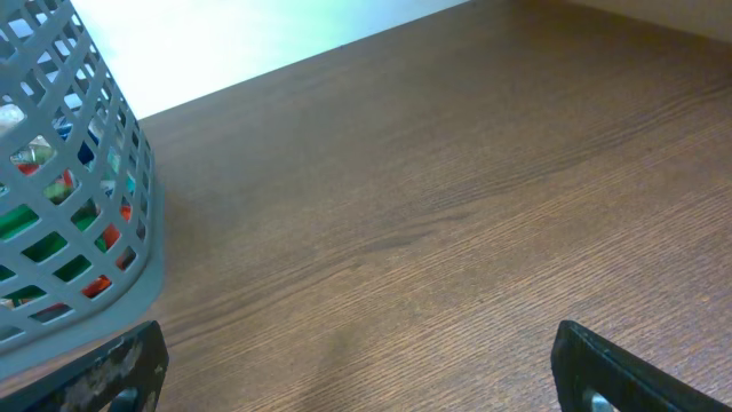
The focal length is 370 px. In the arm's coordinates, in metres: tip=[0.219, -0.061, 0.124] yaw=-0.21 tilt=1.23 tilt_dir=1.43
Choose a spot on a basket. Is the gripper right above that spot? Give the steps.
Basket: pixel (80, 196)
Where the gripper would land: below the picture
Error right in the picture ~ -0.181 m
Error up in the picture ~ 0.118 m
Picture right, in the arm's axes = (cos(yaw), sin(yaw)) = (cos(-0.21), sin(-0.21)) = (0.978, -0.208)
Picture up, in the arm's axes = (-sin(yaw), cos(yaw)) = (0.208, 0.978)
Move = error right * picture right + error up * picture up = -0.181 * (0.978, -0.208) + 0.118 * (0.208, 0.978) = (-0.152, 0.153) m
Target = tip + move = (0.219, -0.061) + (-0.152, 0.153) = (0.067, 0.092) m
Distance to move = sqrt((-0.152)**2 + 0.153**2) = 0.216 m
Lined up (within 0.02 m)? 0.216 >= 0.02, so no
